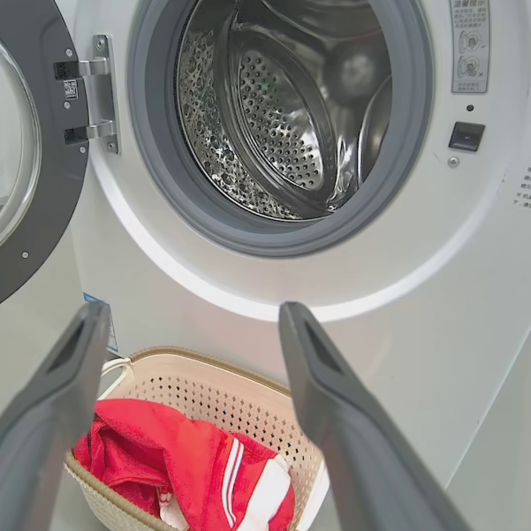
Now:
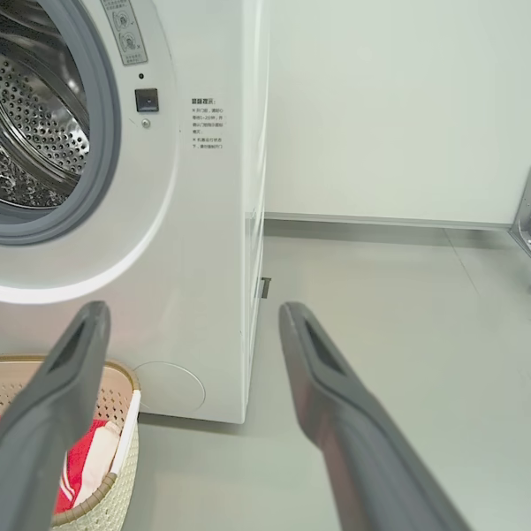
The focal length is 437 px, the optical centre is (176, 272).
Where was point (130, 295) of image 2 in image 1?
[361, 337]
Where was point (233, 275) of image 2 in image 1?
[500, 356]
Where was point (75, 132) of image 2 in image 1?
[308, 140]
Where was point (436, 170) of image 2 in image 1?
out of view
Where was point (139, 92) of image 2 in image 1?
[459, 125]
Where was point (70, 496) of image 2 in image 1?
[230, 523]
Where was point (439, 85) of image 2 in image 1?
out of view
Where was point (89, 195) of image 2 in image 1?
[351, 222]
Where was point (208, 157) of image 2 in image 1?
out of view
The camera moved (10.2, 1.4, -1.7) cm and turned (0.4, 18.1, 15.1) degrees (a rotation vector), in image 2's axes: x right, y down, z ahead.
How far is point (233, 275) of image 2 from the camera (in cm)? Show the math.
Same point in image 1: (500, 356)
Lens distortion: too large to triangulate
Depth by eye ~ 45.6 cm
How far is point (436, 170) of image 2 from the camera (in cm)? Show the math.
Same point in image 1: out of view, so can't triangulate
Depth by eye ~ 90.5 cm
